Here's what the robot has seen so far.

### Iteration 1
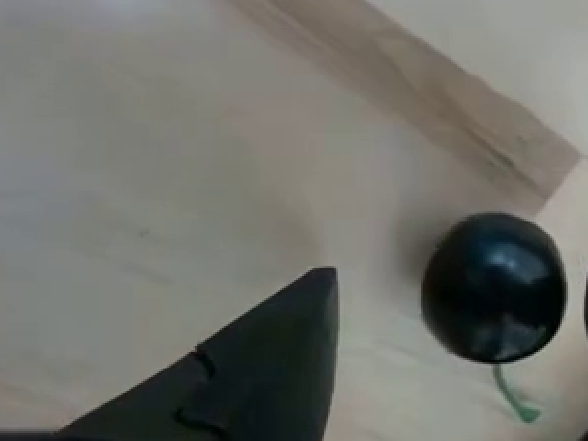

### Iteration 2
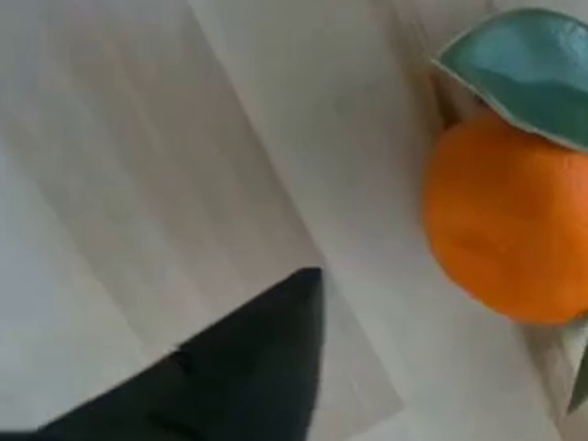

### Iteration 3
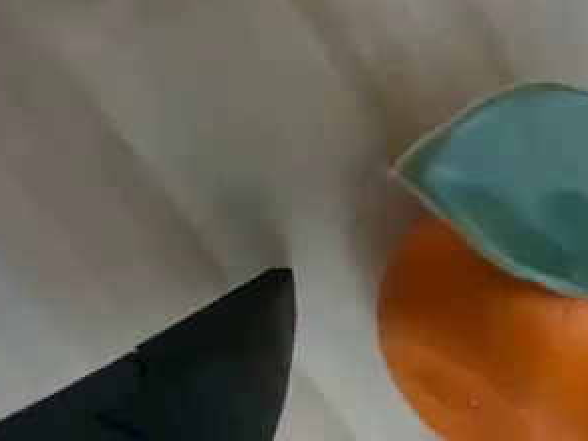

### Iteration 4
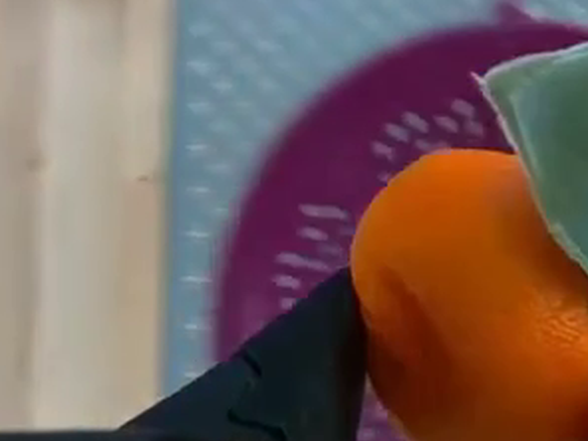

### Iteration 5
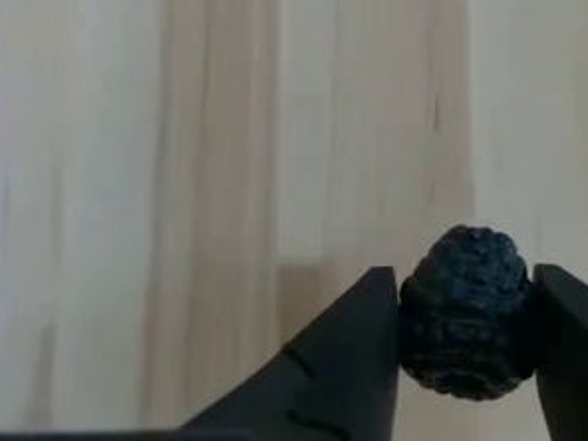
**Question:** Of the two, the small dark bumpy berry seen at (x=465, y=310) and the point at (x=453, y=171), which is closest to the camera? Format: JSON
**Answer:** {"estimate": "small dark bumpy berry seen at (x=465, y=310)"}

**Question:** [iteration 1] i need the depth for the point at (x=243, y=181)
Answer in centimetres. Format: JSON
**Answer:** {"estimate_cm": 11}

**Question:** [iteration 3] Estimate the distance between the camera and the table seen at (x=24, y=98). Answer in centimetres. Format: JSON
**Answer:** {"estimate_cm": 10}

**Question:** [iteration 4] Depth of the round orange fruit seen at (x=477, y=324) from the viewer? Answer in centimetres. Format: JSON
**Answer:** {"estimate_cm": 8}

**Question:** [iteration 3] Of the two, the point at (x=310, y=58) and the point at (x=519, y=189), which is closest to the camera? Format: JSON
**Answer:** {"estimate": "point at (x=519, y=189)"}

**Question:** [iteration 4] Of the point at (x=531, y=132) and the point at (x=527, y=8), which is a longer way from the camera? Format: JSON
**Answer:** {"estimate": "point at (x=527, y=8)"}

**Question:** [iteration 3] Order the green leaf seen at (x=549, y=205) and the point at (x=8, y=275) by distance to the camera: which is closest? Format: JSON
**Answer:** {"estimate": "green leaf seen at (x=549, y=205)"}

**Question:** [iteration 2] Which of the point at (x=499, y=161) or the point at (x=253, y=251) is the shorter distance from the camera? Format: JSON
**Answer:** {"estimate": "point at (x=499, y=161)"}

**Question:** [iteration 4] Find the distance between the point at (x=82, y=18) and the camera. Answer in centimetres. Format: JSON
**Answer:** {"estimate_cm": 41}

